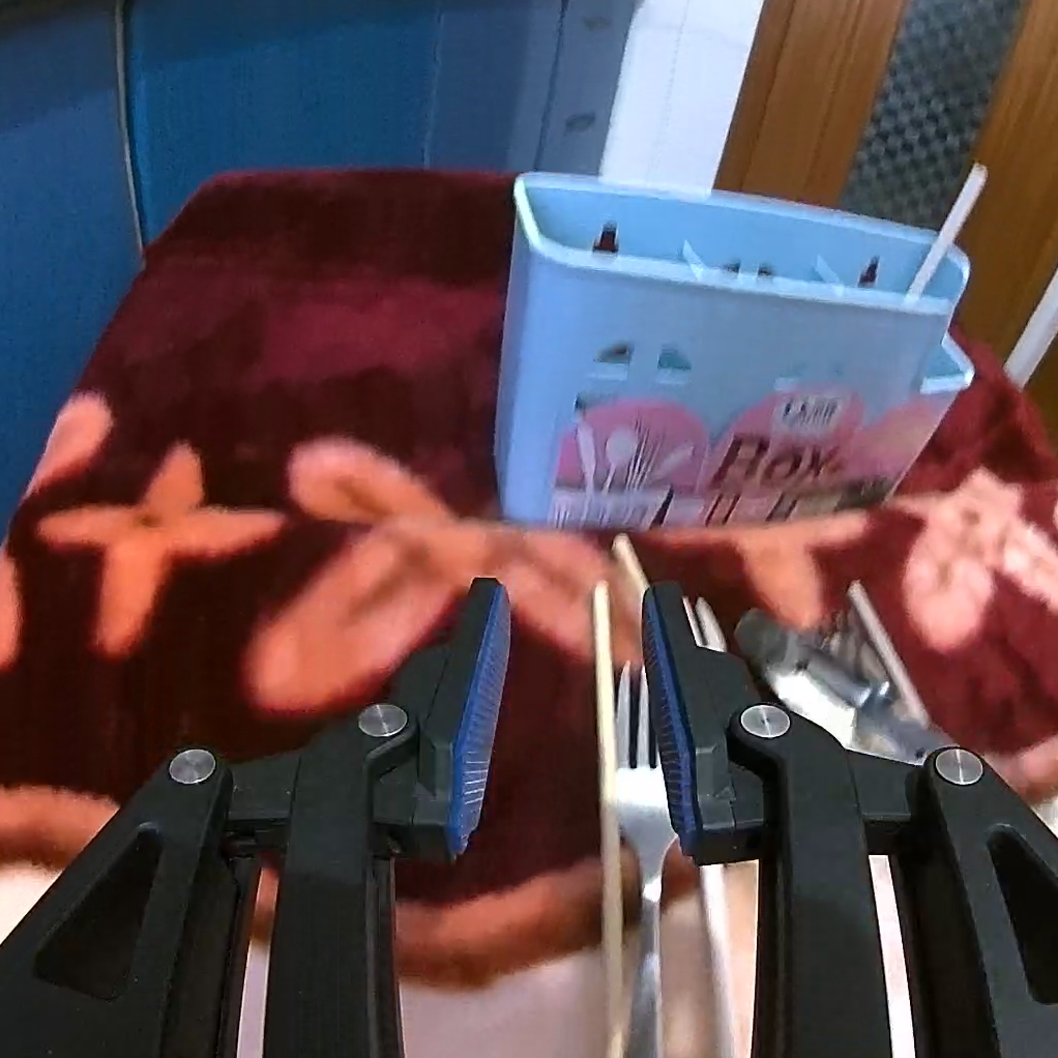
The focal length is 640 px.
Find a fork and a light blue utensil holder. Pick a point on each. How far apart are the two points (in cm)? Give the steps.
Fork: at (632, 718), depth ≈ 17.8 cm
Light blue utensil holder: at (729, 356), depth ≈ 19.1 cm
Offset in the image plane ≈ 11.3 cm
Depth offset = 19.1 − 17.8 = 1.3 cm
Total distance = √(offset in the image plane² + depth offset²) = √(11.3² + 1.3²) = 11.4 cm
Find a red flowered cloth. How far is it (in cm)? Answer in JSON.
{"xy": [264, 387], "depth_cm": 25.9}
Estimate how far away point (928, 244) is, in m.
0.245
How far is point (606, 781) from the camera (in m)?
0.160
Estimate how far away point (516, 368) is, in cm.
20.6
